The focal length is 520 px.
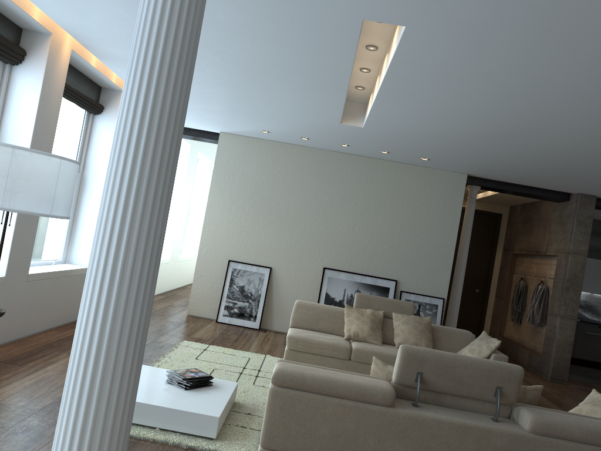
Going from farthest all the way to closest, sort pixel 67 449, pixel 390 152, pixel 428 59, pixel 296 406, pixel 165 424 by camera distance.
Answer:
1. pixel 390 152
2. pixel 428 59
3. pixel 165 424
4. pixel 296 406
5. pixel 67 449

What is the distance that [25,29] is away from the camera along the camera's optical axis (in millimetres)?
4911

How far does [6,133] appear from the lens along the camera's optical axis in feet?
16.1

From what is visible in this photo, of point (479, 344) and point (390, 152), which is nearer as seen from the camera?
point (479, 344)

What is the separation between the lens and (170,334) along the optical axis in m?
6.73

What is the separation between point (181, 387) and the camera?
4056 mm

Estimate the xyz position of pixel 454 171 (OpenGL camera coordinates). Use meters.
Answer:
(2.44, 0.86, -8.25)

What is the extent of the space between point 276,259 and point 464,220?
10.6 ft

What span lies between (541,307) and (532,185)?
2.12m

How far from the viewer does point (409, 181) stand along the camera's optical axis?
831cm

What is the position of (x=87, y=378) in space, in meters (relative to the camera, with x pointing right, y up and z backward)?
(-0.50, -0.36, -1.23)

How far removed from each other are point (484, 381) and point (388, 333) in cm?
334

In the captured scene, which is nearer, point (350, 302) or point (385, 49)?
point (385, 49)

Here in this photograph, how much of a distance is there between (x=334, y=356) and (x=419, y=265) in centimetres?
281

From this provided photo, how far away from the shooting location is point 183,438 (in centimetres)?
353

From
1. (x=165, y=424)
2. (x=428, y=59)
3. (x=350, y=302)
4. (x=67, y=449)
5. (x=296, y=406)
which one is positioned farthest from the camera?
(x=350, y=302)

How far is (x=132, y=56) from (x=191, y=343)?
17.9 feet

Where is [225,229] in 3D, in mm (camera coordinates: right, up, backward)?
(-1210, -71, -8350)

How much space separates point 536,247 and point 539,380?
2525 millimetres

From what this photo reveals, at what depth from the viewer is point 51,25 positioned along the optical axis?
192 inches

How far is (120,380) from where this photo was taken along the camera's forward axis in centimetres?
125

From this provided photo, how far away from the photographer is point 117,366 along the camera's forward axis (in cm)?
125

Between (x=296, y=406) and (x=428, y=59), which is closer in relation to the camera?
(x=296, y=406)
